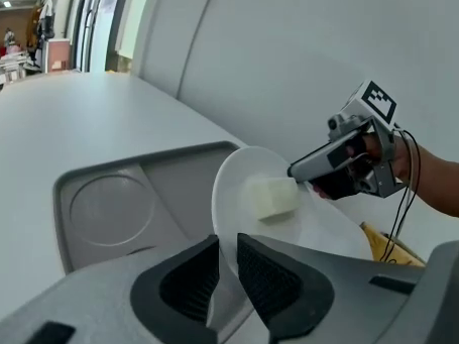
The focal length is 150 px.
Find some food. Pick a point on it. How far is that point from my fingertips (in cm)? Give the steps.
Where the fingertips would meet: at (232, 229), depth ≈ 11.0 cm
Food: at (270, 200), depth ≈ 13.6 cm
Ahead = object depth - fingertip depth = 13.6 - 11.0 = 2.6 cm
Right of the fingertips ≈ 3.7 cm
Down from the fingertips ≈ -1.5 cm
Total distance = √(ahead² + right² + down²) = √(2.6² + 3.7² + (-1.5)²) = 4.8 cm
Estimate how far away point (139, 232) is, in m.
0.14
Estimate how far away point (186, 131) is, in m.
0.39
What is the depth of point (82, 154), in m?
0.20
